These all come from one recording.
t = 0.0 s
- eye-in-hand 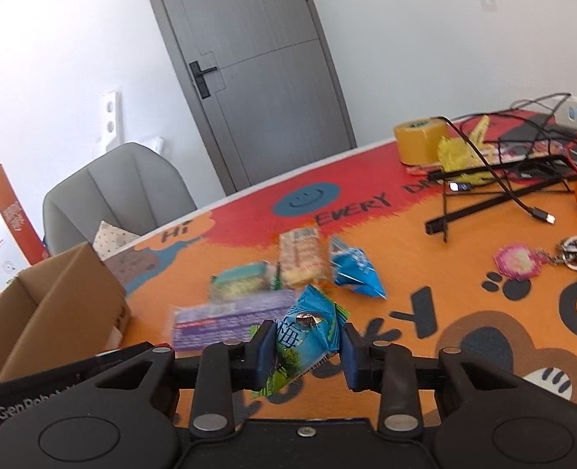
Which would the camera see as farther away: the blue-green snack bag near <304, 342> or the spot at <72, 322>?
spot at <72, 322>
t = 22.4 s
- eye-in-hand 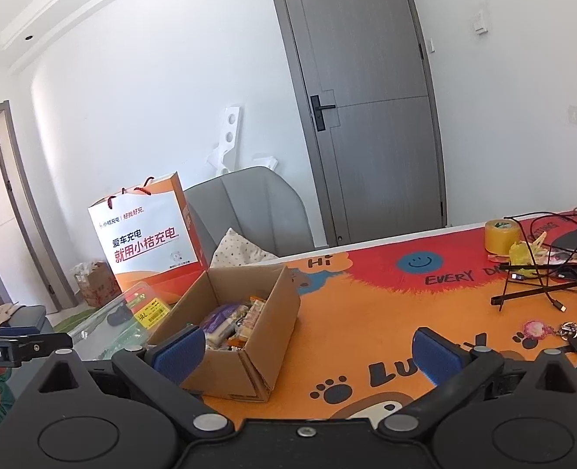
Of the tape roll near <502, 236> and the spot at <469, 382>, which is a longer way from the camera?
tape roll near <502, 236>
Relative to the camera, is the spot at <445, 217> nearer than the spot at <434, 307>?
No.
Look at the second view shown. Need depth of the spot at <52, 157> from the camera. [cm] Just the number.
217.5
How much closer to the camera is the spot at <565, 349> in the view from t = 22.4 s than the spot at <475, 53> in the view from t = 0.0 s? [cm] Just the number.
35.4
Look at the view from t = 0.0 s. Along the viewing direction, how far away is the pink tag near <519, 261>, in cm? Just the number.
20.9
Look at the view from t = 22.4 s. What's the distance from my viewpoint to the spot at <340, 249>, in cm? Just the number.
74.5
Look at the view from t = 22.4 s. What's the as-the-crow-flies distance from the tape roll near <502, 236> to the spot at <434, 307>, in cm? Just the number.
22.3
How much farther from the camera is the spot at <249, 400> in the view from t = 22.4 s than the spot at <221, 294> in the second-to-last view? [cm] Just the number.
10.5
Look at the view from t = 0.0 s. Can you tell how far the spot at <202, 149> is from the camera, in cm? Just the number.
183.7
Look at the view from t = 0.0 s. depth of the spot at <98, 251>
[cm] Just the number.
81.5
